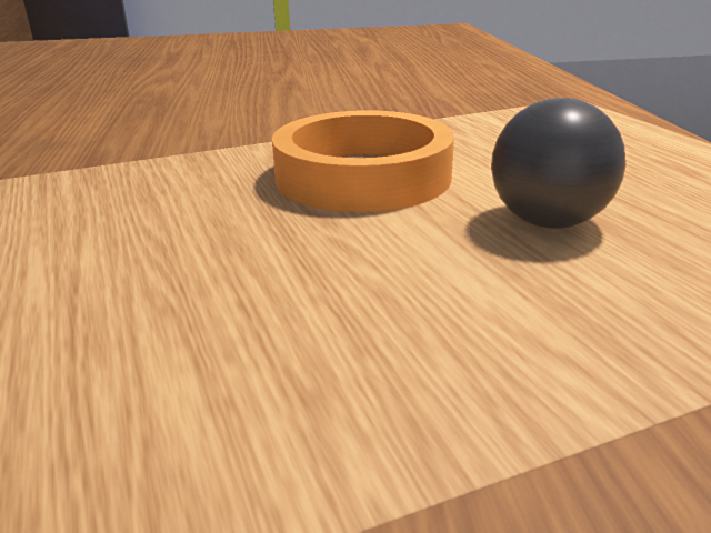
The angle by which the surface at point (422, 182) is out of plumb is 0°.
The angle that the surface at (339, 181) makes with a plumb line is 0°.
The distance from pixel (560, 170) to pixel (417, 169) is 74 mm.
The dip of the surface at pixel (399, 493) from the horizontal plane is 0°.
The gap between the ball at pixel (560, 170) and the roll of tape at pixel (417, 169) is 30 mm.
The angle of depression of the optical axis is 29°.
